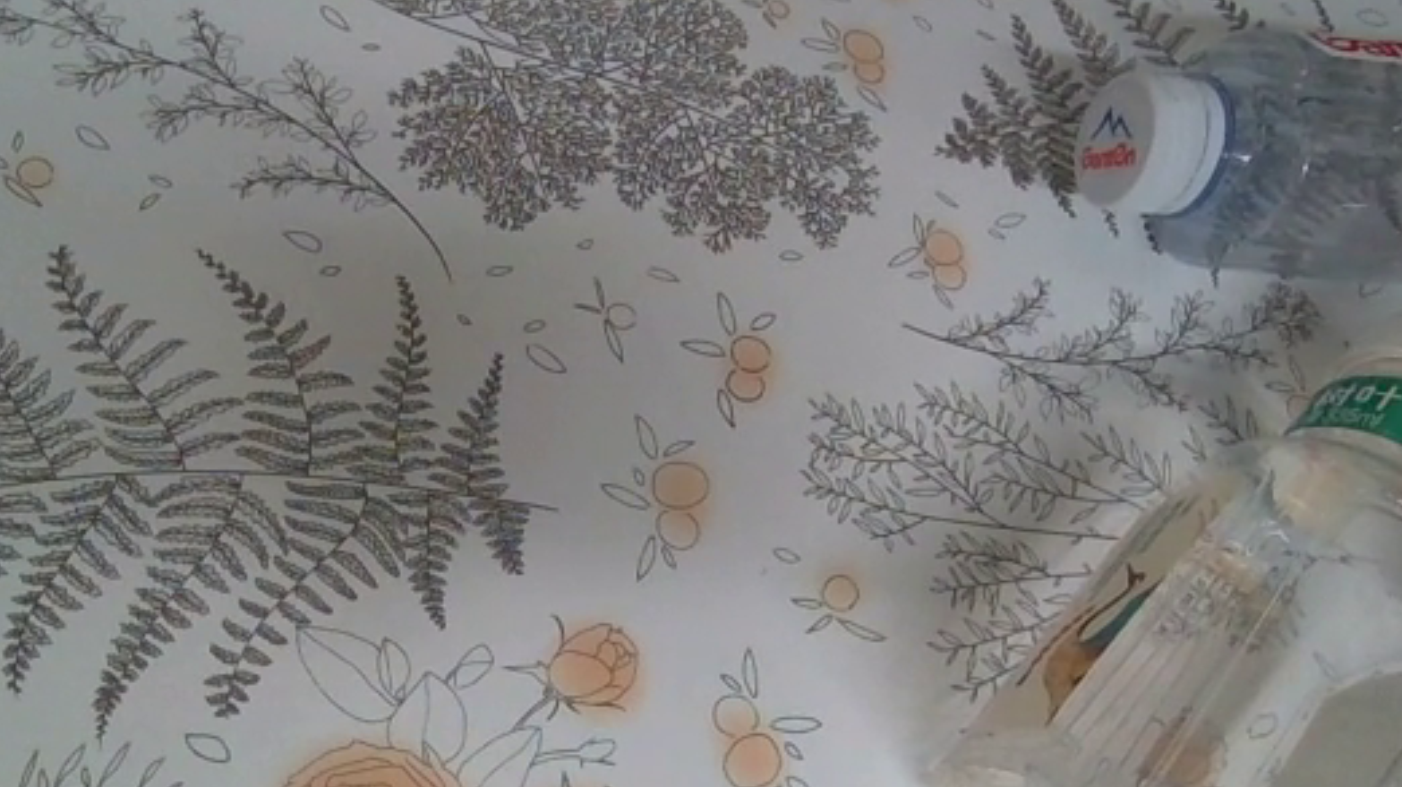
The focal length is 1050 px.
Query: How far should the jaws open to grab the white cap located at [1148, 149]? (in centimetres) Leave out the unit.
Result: 3.2
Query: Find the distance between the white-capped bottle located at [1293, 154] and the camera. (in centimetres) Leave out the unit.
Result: 23.1
